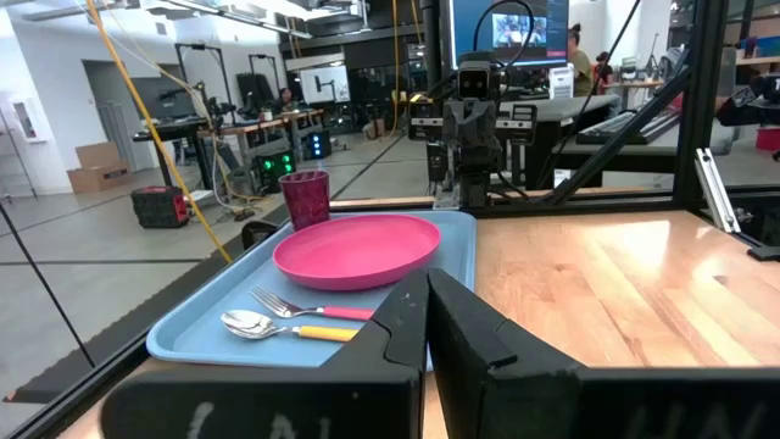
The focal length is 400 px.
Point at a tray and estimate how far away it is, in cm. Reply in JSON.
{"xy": [188, 337], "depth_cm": 45.6}
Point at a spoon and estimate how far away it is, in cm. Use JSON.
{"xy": [248, 323], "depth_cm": 43.9}
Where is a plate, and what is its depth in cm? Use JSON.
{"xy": [354, 254], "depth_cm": 63.2}
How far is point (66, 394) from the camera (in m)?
0.361
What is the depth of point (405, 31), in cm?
560.8
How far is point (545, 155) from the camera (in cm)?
101.4
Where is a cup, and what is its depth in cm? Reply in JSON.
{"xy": [305, 184], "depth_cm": 68.5}
